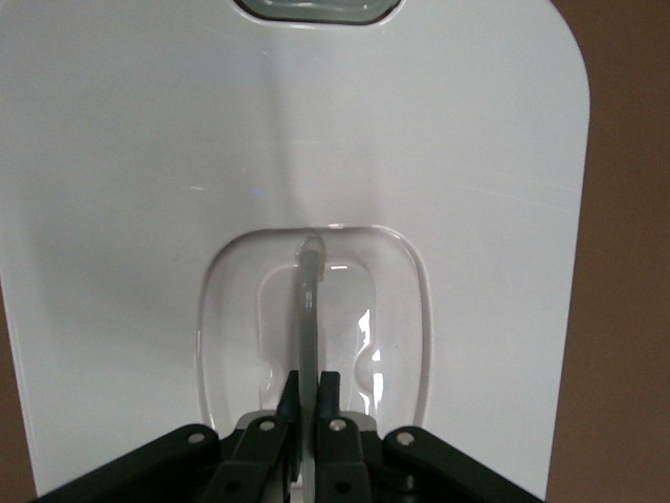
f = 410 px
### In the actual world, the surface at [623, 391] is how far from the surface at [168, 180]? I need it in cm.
Somewhere around 44.2 centimeters.

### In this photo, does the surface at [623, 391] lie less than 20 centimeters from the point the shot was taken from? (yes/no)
no

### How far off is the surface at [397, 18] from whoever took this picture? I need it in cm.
About 16.1 centimeters from the camera.

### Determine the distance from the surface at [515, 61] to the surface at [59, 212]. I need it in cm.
Best guess: 19.3 centimeters.

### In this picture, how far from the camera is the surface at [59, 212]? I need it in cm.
The depth is 16.1 centimeters.

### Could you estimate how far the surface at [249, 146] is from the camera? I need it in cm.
It's 15.8 centimeters away.

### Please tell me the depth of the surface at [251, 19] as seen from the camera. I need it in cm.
About 15.4 centimeters.

